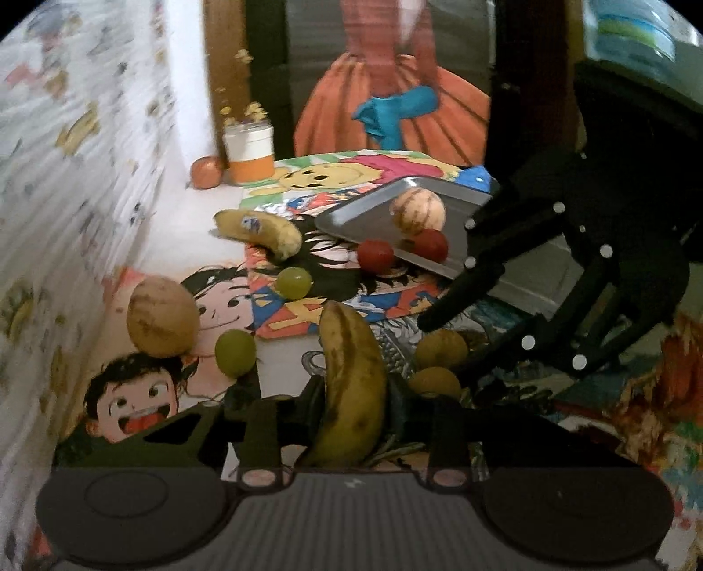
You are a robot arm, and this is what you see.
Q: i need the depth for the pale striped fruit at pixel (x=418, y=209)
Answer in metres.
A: 0.270
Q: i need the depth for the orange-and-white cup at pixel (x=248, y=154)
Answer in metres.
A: 0.473
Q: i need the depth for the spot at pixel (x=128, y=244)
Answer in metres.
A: 0.243
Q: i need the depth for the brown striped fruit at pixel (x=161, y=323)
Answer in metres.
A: 0.166
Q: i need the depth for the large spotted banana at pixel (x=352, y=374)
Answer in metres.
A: 0.138
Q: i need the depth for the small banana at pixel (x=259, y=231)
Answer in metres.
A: 0.295
